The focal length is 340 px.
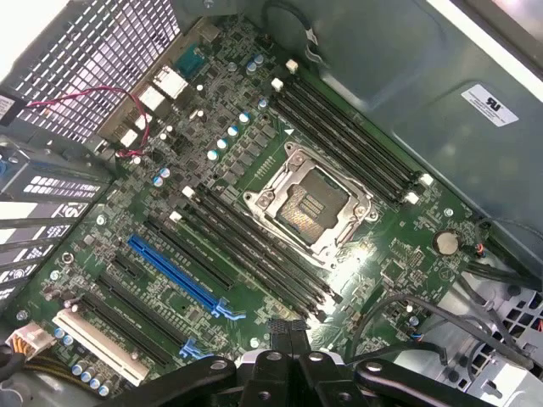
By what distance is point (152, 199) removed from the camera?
281 millimetres

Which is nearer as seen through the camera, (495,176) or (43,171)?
(43,171)

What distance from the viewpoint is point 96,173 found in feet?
0.84

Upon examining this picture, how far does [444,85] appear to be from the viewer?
19.7 centimetres

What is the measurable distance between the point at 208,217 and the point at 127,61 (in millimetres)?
130

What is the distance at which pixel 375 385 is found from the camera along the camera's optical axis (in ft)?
0.29

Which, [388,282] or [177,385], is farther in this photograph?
[388,282]

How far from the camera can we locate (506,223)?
0.919 feet

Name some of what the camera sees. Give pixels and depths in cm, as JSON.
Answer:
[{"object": "motherboard", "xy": [254, 195], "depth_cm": 28.4}]

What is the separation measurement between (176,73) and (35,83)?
0.11m

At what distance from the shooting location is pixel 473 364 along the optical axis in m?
0.30

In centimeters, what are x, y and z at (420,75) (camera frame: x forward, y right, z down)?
(20.5, 9.2, -8.1)

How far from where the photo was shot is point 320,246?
0.934 feet

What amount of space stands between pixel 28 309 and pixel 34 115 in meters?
0.18

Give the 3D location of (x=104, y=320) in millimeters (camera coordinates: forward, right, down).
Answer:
(269, -135, 92)

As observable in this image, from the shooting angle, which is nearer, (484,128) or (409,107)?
(484,128)

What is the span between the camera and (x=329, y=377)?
90 mm

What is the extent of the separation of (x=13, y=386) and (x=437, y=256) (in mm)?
345
